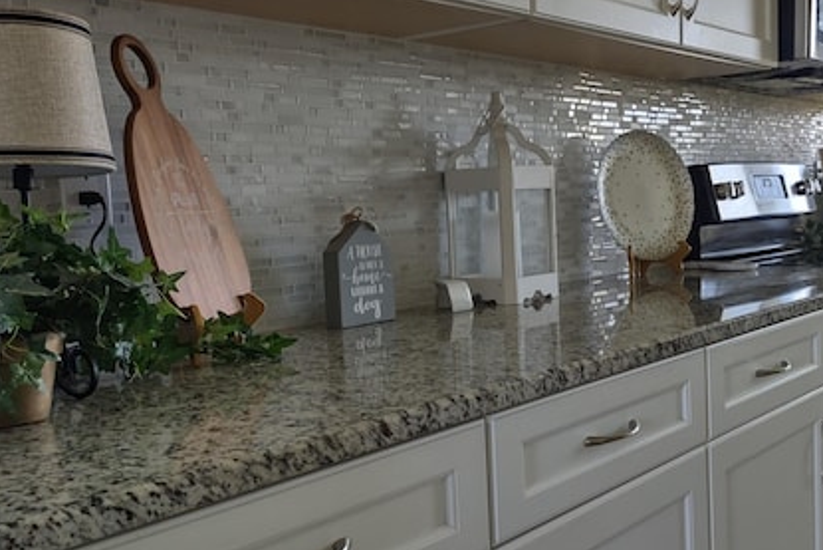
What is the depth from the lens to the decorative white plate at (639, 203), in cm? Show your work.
Edge pixels: (645, 130), (645, 261)
Physical size across the view ≈ 31.4 cm
Apparent size = 261 - 130 = 131 px
Focal length ≈ 910 px
Distance = focal length * physical size / apparent size = 910 * 31.4 / 131 = 218.1 cm
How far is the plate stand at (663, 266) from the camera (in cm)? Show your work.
Edge pixels: (627, 252), (690, 252)
Physical size across the view ≈ 15.7 cm
Apparent size = 690 - 627 = 63 px
Distance = focal length * physical size / apparent size = 910 * 15.7 / 63 = 226.8 cm
